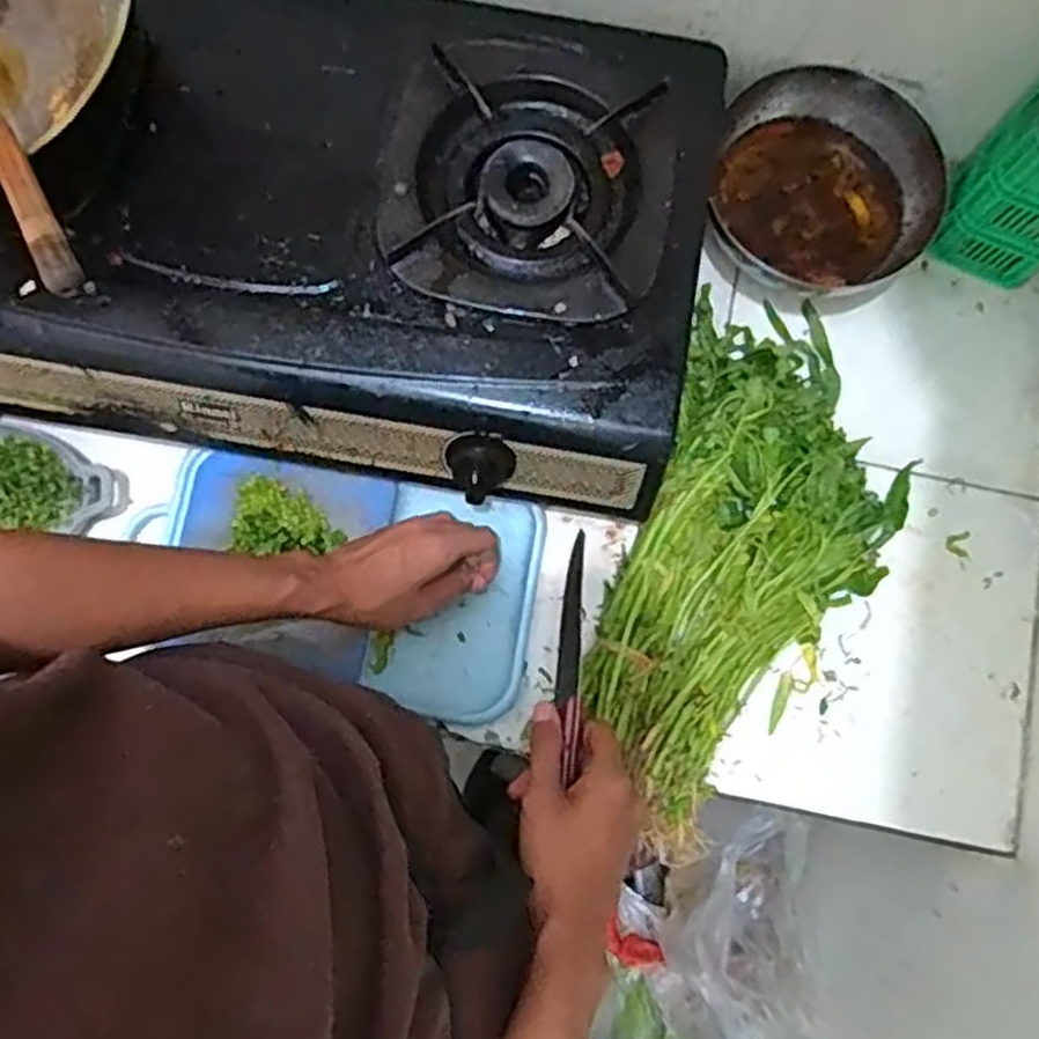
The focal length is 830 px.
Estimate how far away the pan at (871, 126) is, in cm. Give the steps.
Endpoints: (711, 218), (942, 218)
True span ≈ 19.9 cm
Span in pixels = 942 - 711 = 231 px
Distance from the camera = focal length × true span / span in pixels = 830 × 19.9 / 231 = 71.5 cm
